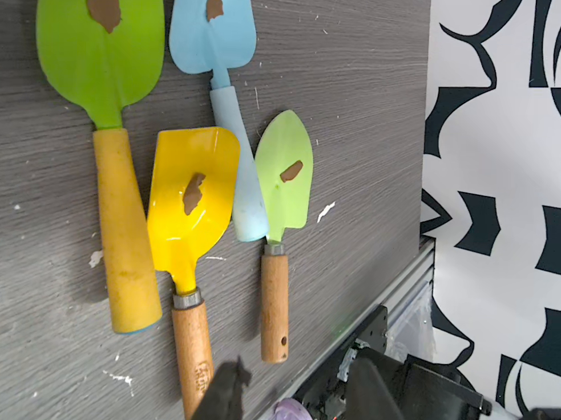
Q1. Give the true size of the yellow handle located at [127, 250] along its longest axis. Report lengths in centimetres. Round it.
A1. 10 cm

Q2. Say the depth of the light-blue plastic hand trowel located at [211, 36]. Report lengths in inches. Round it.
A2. 10 in

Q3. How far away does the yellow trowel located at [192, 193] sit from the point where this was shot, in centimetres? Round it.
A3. 24 cm

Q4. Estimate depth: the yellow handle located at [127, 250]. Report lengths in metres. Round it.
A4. 0.20 m

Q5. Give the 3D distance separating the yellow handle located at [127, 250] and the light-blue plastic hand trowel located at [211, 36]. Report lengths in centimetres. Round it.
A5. 14 cm

